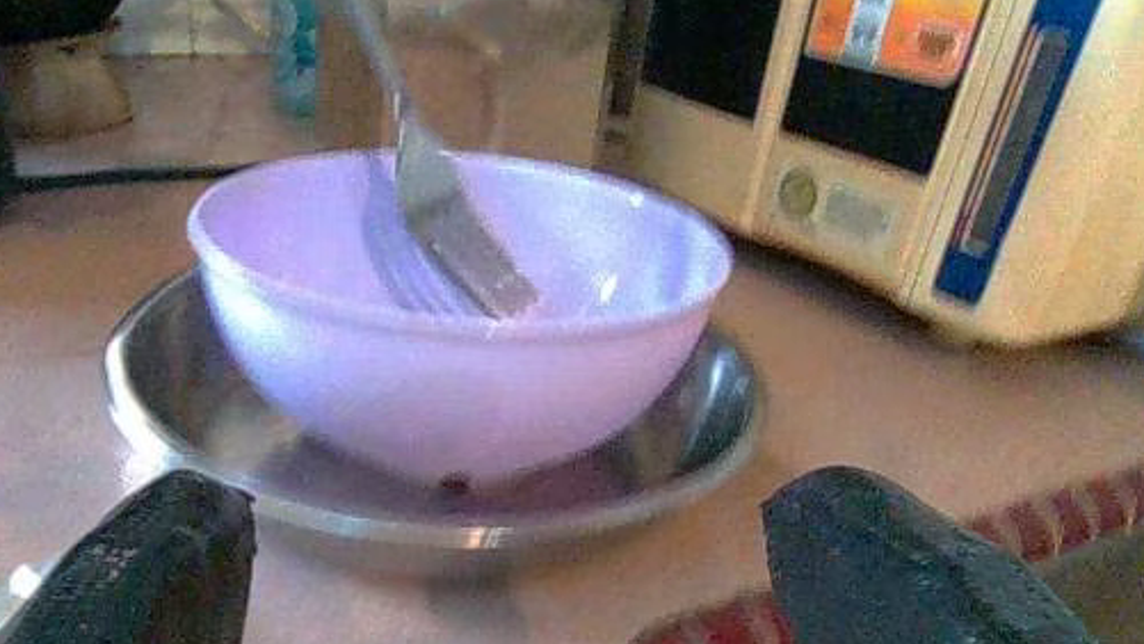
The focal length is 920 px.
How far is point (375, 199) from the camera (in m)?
0.303
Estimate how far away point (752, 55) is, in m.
0.379
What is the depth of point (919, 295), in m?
0.334
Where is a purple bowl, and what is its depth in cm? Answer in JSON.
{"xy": [430, 396], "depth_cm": 21.2}
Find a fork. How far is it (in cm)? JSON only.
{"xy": [446, 224], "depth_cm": 30.8}
